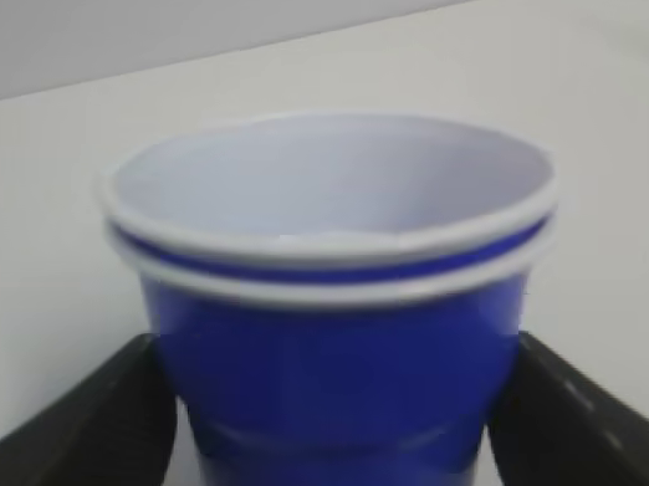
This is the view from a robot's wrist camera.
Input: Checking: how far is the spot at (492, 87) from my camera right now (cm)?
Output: About 32.2 cm
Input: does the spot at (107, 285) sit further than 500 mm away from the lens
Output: No
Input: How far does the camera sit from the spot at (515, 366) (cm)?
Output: About 10.5 cm
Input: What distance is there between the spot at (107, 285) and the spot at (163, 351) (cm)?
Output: About 11.8 cm
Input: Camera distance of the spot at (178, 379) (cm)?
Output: About 9.9 cm
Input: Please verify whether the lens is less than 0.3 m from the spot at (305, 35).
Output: No
